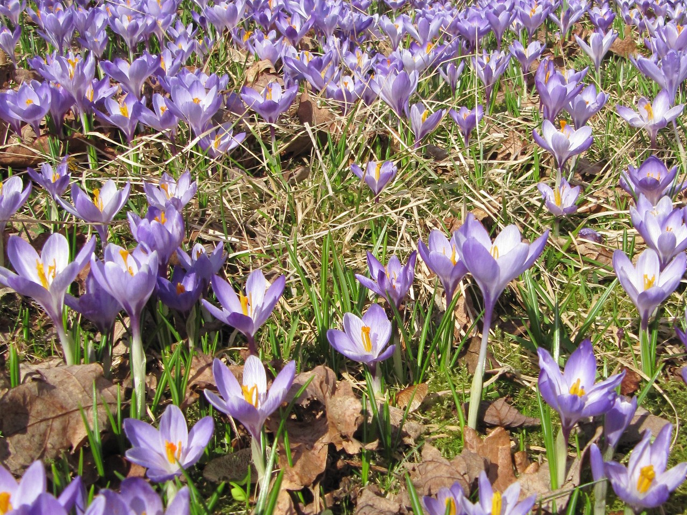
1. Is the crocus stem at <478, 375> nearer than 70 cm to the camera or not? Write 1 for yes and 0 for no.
1
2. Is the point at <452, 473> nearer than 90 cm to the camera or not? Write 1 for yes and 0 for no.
1
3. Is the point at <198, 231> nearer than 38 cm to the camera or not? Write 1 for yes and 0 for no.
0
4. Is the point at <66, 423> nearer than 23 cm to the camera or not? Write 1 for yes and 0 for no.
0
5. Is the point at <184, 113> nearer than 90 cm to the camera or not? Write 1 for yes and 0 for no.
1
